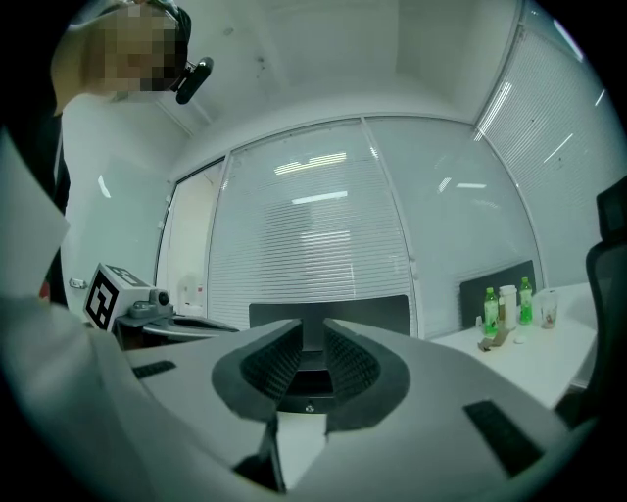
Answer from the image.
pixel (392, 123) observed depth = 91.5 cm
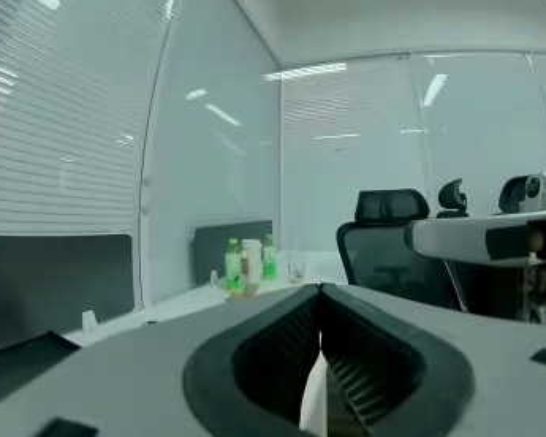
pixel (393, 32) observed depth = 146.9 cm
